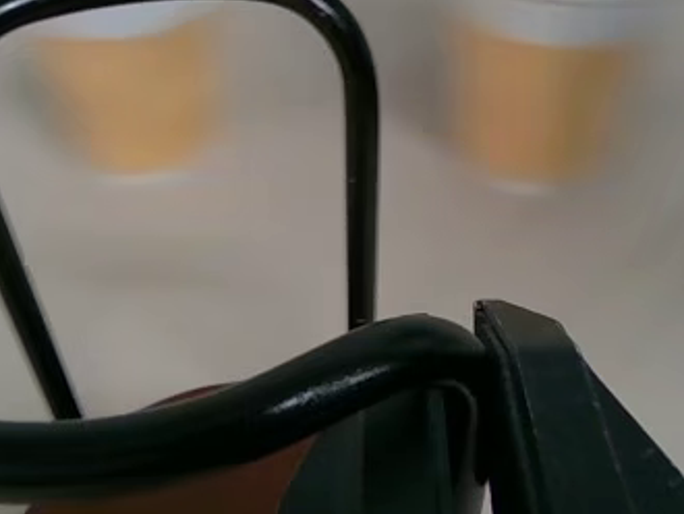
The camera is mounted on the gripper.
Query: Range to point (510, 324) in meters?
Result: Approx. 0.082 m
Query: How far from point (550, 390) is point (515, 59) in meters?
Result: Approx. 0.214 m
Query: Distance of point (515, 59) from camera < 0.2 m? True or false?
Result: False
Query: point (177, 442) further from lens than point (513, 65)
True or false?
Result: False
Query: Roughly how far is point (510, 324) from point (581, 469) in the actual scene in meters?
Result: Approx. 0.019 m
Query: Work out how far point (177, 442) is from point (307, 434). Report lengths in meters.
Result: Approx. 0.011 m
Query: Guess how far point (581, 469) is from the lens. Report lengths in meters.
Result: Approx. 0.067 m
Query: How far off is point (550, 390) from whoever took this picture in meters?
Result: Approx. 0.074 m
